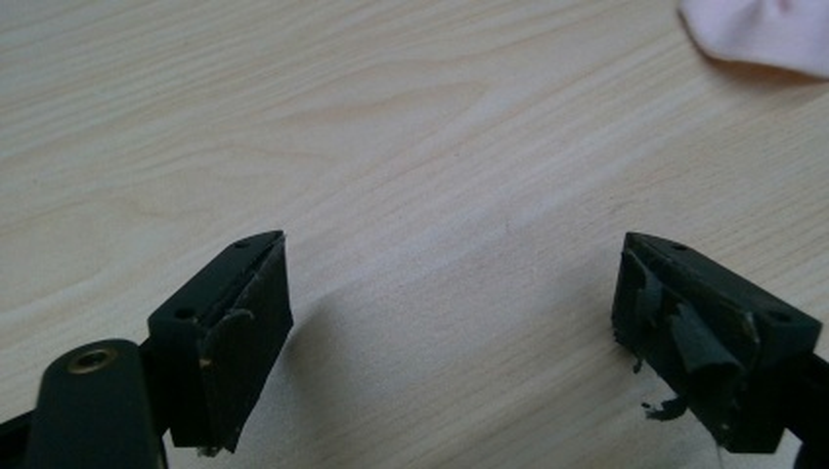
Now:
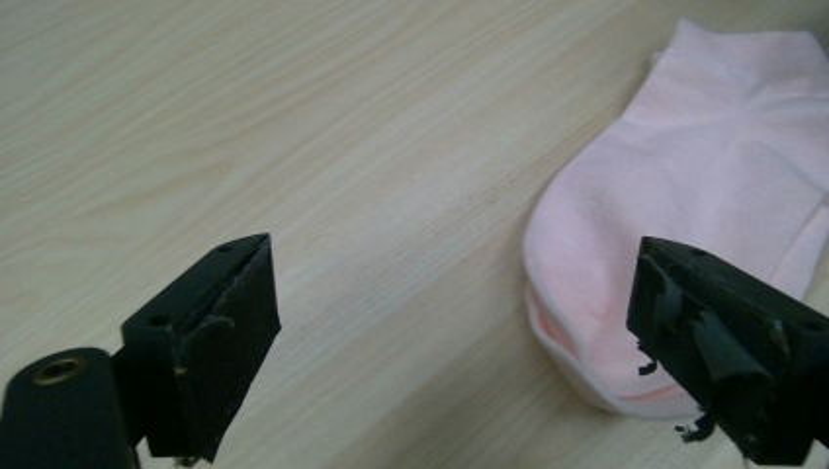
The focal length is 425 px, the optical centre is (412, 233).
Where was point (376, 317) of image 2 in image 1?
hidden
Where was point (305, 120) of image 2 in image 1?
[583, 45]
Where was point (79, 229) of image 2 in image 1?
[271, 139]
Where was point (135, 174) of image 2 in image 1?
[347, 81]
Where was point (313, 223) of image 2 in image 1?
[618, 181]
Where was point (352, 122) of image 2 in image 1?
[655, 55]
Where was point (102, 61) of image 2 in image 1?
out of view
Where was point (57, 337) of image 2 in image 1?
hidden
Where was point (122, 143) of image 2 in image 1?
[328, 42]
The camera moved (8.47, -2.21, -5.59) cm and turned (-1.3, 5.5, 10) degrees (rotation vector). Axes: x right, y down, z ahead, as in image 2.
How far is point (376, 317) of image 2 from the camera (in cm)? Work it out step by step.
Same point in image 1: hidden, so can't triangulate
Depth ≈ 15.9 cm
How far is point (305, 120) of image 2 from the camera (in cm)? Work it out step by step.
Same point in image 1: (583, 45)
Lens distortion: small
Corrected for the turn = (583, 45) rotated by (1.3, -5.5, -10) degrees = (504, 16)
Parallax in x = 504 − 305 = 199 px
Pixels from centre = 504 − 412 = 92 px
Depth = (focal length × move right − pixels from centre × move ahead) / parallax = (425 × 8.47 − 92 × (-5.59)) / 199 = (3599.75 − (-514.28)) / 199 = 4114.03 / 199 = 20.7 cm
